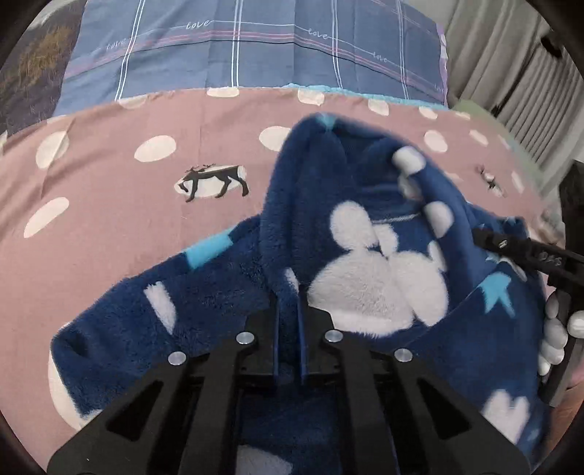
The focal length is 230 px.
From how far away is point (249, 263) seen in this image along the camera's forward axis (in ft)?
0.391

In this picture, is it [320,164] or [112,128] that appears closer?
[320,164]

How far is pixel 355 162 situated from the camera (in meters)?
0.183

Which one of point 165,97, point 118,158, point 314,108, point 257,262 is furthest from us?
point 314,108

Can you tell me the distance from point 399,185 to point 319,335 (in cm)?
16.7

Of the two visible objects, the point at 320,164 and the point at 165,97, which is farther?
the point at 165,97

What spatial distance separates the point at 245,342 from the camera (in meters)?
0.072

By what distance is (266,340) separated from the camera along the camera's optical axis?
0.078 m

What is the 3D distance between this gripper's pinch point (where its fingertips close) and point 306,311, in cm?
3.6

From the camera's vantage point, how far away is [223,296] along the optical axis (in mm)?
109

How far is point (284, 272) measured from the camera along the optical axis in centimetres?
11.7

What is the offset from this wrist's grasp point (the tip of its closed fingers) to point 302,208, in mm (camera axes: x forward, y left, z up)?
(10, -9, 54)

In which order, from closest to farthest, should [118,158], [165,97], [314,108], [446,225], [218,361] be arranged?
1. [218,361]
2. [446,225]
3. [118,158]
4. [165,97]
5. [314,108]

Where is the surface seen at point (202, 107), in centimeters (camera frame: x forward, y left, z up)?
(33.1, 15.6, 23.3)

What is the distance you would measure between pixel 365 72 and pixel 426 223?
662mm

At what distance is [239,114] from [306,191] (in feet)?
0.945

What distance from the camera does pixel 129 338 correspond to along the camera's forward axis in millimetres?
89

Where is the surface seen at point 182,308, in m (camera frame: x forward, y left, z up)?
(0.100, 0.053, -0.035)

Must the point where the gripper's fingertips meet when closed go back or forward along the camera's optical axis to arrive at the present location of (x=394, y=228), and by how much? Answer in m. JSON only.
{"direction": "forward", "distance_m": 0.039}

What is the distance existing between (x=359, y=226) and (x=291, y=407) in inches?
4.68

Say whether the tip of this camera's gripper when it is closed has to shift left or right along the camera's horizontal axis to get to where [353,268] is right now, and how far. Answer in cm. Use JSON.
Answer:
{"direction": "right", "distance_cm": 4.0}

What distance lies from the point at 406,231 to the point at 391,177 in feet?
0.184

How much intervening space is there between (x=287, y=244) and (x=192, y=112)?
342mm

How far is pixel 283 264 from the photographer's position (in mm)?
119

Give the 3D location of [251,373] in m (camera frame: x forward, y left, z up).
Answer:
(0.062, 0.012, -0.043)

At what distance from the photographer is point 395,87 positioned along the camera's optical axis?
0.607 meters
